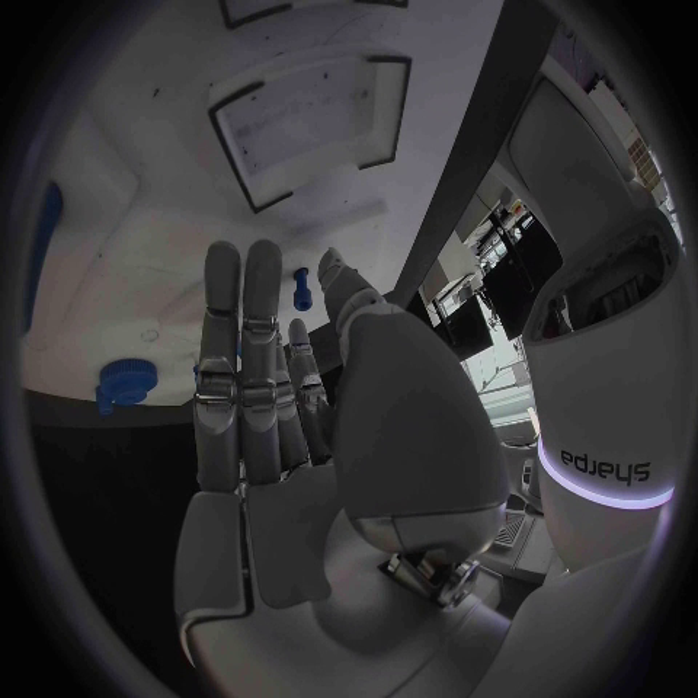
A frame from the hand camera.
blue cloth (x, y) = blue cloth not found
